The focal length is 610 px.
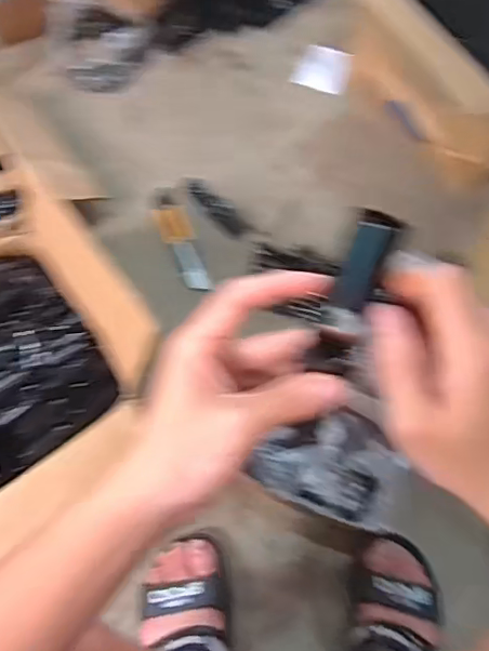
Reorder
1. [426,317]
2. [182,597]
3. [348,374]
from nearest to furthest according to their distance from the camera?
[426,317]
[348,374]
[182,597]

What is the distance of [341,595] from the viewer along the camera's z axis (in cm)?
79.5

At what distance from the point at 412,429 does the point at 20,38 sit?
106.8 cm

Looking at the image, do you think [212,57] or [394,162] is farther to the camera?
[212,57]

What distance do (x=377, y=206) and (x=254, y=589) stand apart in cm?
61.0

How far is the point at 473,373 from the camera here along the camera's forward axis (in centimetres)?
30.0

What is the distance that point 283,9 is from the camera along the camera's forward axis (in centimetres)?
106.1

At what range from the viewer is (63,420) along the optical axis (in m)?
0.735

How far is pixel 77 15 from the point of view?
3.415 feet

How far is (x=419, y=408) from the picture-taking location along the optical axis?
1.024 feet

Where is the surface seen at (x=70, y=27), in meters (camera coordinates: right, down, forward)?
(-0.310, -0.534, 1.051)

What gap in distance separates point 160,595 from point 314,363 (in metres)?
0.515

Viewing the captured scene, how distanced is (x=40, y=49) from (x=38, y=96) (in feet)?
0.274

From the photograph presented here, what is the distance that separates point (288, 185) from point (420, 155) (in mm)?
213

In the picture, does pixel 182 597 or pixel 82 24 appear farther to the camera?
pixel 82 24

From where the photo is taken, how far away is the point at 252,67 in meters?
1.084

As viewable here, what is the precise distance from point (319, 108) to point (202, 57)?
0.253m

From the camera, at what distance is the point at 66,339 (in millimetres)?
734

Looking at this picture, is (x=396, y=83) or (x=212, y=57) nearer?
(x=396, y=83)

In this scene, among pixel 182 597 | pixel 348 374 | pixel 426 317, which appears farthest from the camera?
pixel 182 597

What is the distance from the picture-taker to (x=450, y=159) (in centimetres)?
92.6

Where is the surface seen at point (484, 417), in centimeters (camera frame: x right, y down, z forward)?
(11.9, 4.5, 30.7)

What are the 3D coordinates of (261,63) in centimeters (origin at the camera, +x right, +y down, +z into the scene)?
(3.1, -47.9, 108.0)
